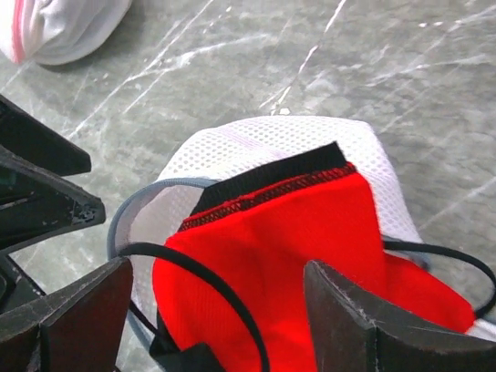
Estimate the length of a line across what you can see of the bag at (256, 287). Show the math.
Physical size ≈ 16.4 cm
Edge pixels: (158, 361), (397, 183)
Size in the image = √((397 - 158)² + (361 - 183)²) = 298 px
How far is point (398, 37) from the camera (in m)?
0.305
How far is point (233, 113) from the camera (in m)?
0.344
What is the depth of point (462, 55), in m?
0.284
